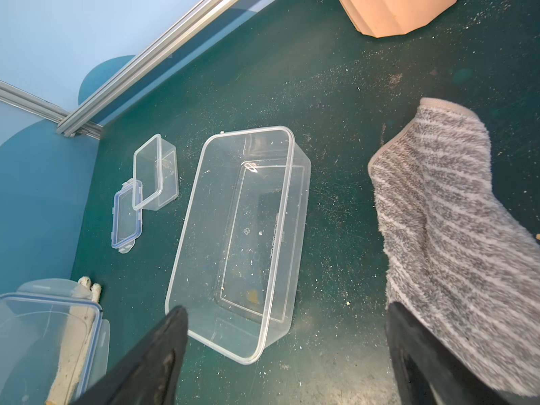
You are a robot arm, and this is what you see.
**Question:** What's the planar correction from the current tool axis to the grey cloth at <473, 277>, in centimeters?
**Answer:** To center the grey cloth at <473, 277> on the tool axis, the gripper moves 14 cm to the right and 4 cm down.

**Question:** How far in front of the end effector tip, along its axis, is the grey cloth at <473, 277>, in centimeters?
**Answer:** The remaining forward travel before the fingers are even with the grey cloth at <473, 277> is 6 cm.

